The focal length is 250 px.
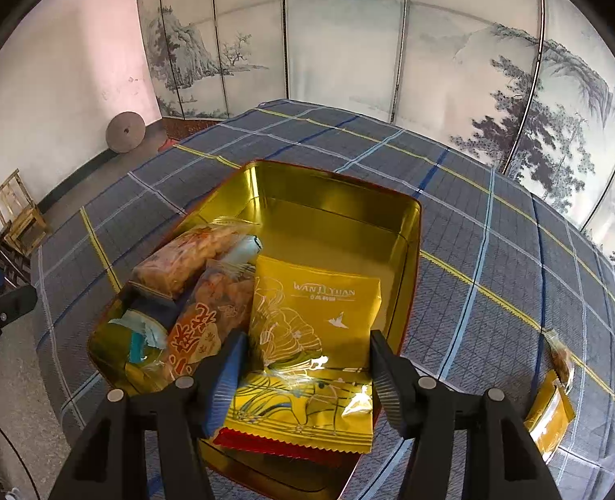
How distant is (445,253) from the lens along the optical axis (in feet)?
0.746

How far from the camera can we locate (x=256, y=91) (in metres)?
1.090

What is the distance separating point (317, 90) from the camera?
93.5 centimetres

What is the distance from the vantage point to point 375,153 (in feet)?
1.200

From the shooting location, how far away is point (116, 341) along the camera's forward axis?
0.131 meters

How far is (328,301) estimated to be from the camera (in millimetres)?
116

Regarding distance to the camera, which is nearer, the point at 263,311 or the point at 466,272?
the point at 263,311

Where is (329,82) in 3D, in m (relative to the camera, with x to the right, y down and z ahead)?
(0.097, -0.716, 0.886)

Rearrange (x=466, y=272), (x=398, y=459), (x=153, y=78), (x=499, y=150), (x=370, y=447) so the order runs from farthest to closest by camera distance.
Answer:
(x=153, y=78)
(x=499, y=150)
(x=466, y=272)
(x=398, y=459)
(x=370, y=447)

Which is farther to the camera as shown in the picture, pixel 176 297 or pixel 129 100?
pixel 129 100

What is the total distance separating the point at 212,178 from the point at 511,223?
429mm

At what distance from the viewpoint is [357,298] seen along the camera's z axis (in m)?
0.118

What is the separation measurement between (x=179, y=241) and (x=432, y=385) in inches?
6.64

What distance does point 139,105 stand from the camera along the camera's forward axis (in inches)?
77.24

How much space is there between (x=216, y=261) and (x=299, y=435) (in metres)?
0.113

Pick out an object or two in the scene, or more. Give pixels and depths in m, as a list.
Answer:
- orange packets (203, 311): 0.123 m
- yellow packet (308, 351): 0.099 m

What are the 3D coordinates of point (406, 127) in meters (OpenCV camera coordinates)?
(0.399, -0.498, 0.864)

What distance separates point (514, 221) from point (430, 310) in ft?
0.808
